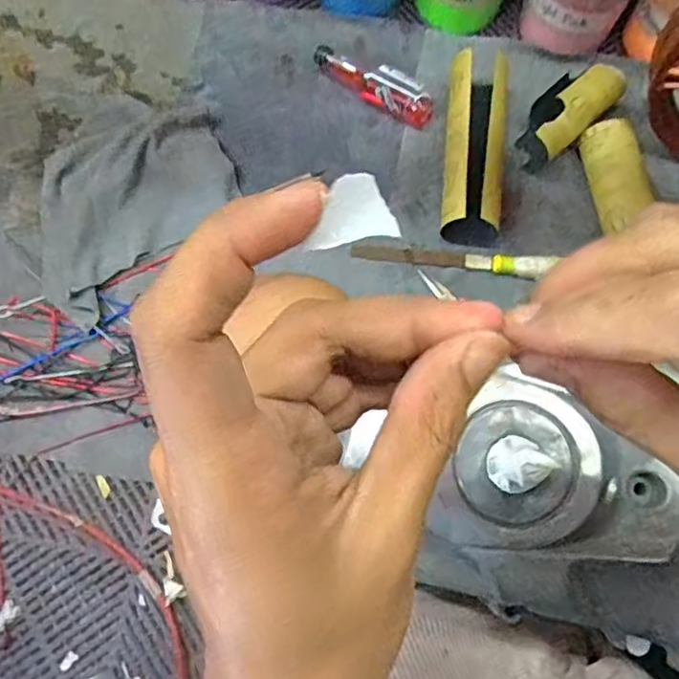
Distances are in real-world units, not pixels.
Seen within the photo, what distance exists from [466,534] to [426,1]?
3.078ft

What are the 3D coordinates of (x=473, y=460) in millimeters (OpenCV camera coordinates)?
(63, 57, 295)

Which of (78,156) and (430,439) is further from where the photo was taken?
(78,156)

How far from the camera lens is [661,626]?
305 millimetres

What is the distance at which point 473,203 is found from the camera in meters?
0.836

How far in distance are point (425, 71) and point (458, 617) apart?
88.3 centimetres

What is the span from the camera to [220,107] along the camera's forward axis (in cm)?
94.2

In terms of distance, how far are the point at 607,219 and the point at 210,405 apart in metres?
0.884

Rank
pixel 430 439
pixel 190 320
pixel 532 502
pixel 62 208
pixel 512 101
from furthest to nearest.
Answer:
pixel 512 101, pixel 62 208, pixel 532 502, pixel 430 439, pixel 190 320

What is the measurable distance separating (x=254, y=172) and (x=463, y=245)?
324mm

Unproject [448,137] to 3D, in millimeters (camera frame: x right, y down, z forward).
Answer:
(156, -291, 903)

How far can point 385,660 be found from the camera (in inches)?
6.24

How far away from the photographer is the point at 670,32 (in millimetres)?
820

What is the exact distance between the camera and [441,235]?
35.31 inches

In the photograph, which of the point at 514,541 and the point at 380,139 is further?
the point at 380,139

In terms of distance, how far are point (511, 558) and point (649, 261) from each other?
188 millimetres

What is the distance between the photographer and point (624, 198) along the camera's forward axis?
0.883 meters

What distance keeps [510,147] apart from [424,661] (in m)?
0.791

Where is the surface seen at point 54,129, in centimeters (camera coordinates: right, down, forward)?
(-42.7, -31.5, 94.1)

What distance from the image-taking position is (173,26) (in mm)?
1020

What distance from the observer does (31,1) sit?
3.301ft

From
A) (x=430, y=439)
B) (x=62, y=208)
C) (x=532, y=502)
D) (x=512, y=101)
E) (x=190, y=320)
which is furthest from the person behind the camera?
(x=512, y=101)

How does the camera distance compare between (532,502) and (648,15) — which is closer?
(532,502)
